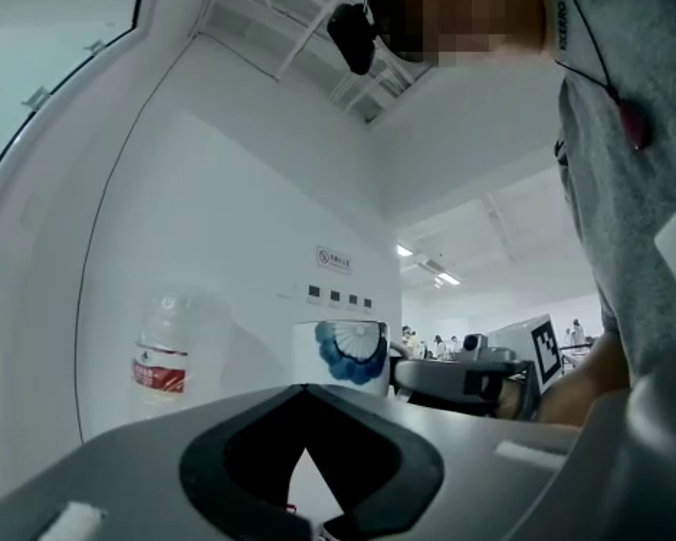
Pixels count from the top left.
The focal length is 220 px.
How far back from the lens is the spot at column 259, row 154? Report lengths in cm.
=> roughly 97.8 cm
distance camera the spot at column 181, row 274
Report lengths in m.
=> roughly 0.646 m
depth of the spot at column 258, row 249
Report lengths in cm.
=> roughly 88.0 cm
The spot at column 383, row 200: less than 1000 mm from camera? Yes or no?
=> no
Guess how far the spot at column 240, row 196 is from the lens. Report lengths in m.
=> roughly 0.869 m
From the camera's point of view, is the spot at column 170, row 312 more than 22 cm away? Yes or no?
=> yes
